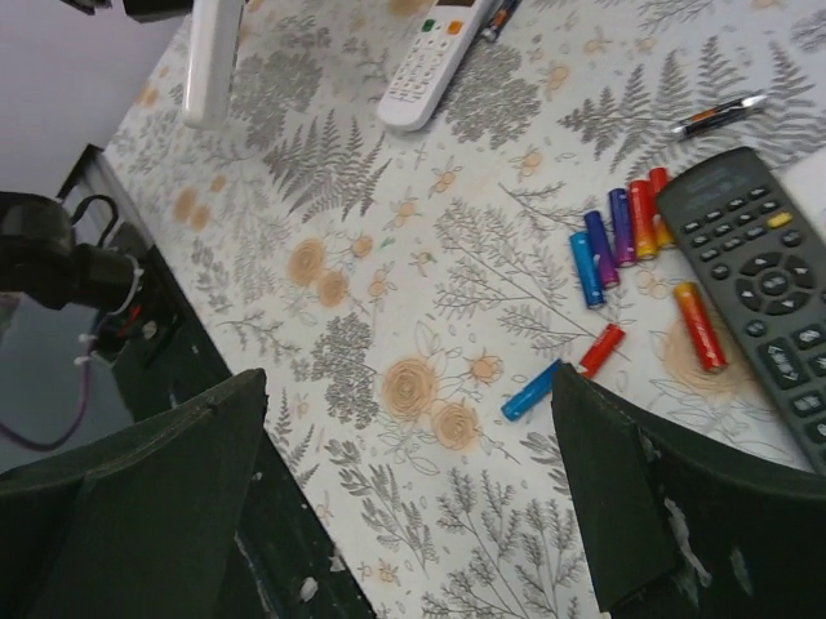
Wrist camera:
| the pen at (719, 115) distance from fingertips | 22.2 centimetres. |
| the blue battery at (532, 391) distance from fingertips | 14.0 centimetres. |
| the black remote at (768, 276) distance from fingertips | 16.6 centimetres. |
